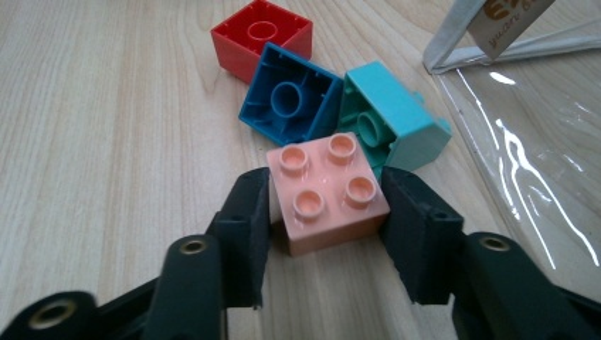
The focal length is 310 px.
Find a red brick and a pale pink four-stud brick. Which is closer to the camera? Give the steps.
Red brick: at (258, 36), depth ≈ 13.5 cm
Pale pink four-stud brick: at (326, 186), depth ≈ 8.6 cm
Comparison: 8.6 < 13.5
Answer: pale pink four-stud brick
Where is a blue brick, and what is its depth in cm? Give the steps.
Location: (287, 99)
Edges: (251, 85), (336, 118)
Span in pixels = sqrt((336 - 251)^2 + (118 - 85)^2) = 91 px
True span ≈ 3.4 cm
Depth = focal length * true span / span in pixels = 310 * 3.4 / 91 = 11.6 cm
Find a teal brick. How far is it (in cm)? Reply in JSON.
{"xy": [393, 118], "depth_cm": 9.5}
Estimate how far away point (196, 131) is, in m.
0.13
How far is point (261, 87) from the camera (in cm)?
11.8
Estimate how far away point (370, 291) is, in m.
0.10
